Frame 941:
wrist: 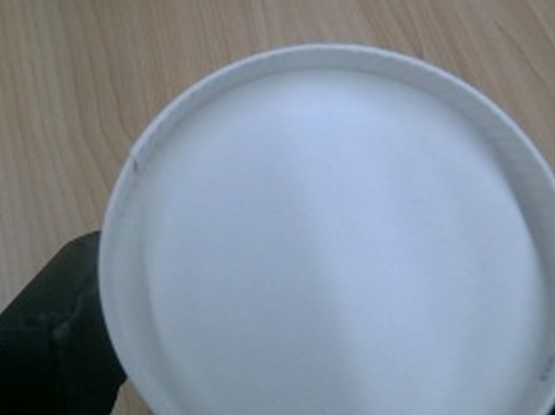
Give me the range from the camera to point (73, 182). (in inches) The depth is 10.0 inches.
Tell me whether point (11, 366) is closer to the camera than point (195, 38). yep
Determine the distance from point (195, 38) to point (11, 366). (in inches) My estimate is 9.6 inches.
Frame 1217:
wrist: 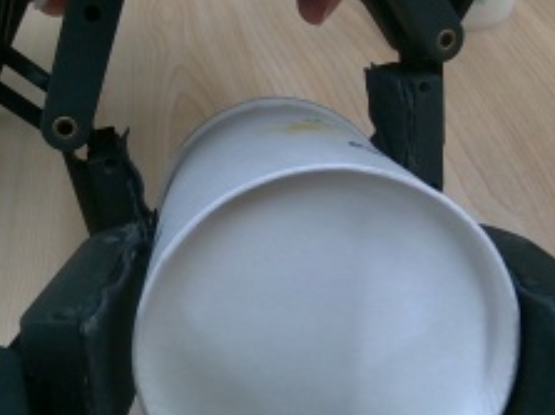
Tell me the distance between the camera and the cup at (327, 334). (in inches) It's roughly 2.9 inches from the lens.
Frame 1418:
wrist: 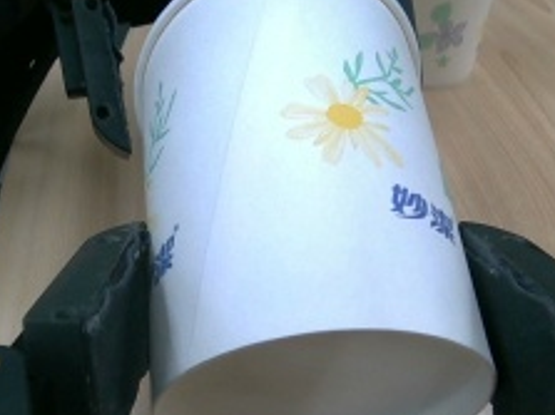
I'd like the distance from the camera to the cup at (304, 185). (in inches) Around 3.0 inches.
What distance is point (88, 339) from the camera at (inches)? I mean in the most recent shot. Close to 2.5 inches.
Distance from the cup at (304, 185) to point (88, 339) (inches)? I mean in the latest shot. Somewhere around 1.4 inches.
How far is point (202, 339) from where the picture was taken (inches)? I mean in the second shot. Estimated at 2.9 inches.
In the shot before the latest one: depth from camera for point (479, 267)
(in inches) Close to 2.9 inches.
